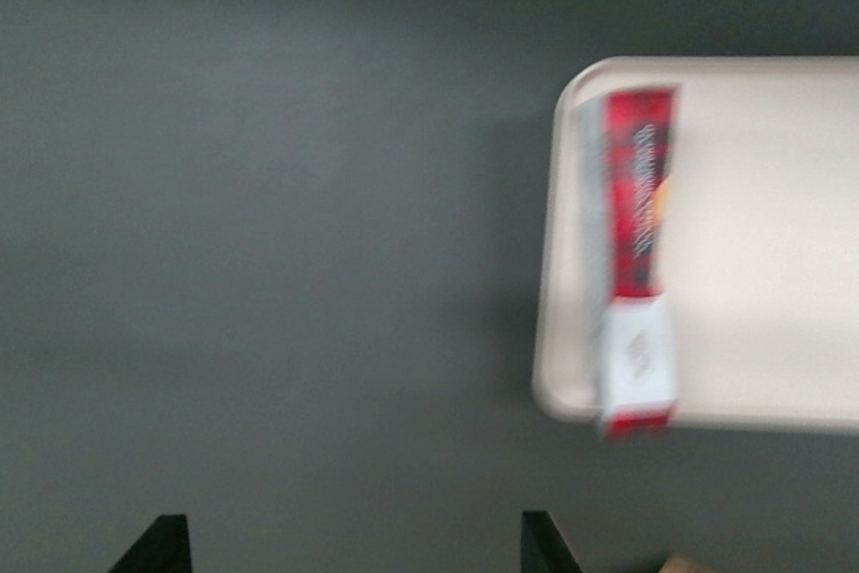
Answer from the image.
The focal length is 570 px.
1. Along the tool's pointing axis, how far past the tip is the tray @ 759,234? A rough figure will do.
27 cm in the pointing direction.
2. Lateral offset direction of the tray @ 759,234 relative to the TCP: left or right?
right
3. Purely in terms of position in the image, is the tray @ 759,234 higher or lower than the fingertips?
The tray @ 759,234 is higher in the image.
